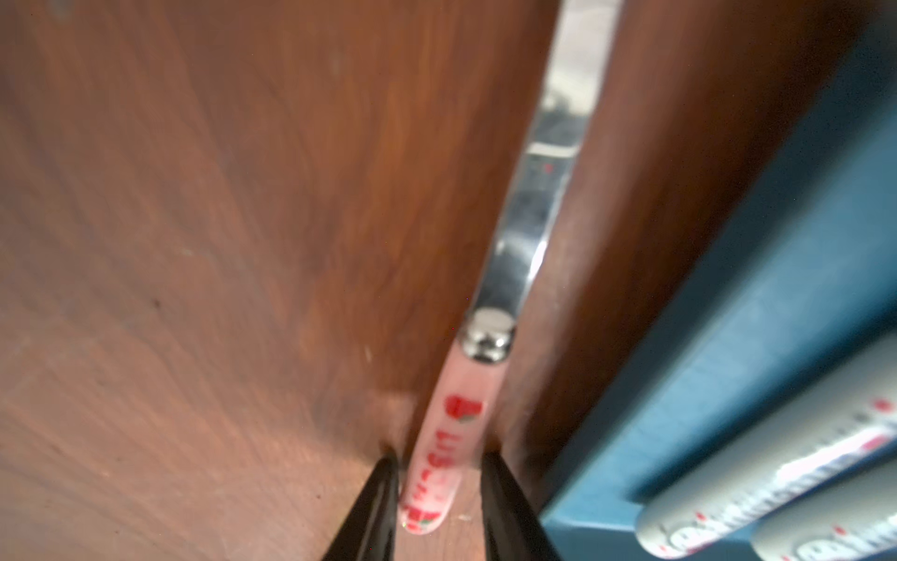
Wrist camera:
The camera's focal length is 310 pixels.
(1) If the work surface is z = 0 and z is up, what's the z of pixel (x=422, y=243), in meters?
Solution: 0.000m.
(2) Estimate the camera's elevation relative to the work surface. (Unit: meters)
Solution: 0.039m.
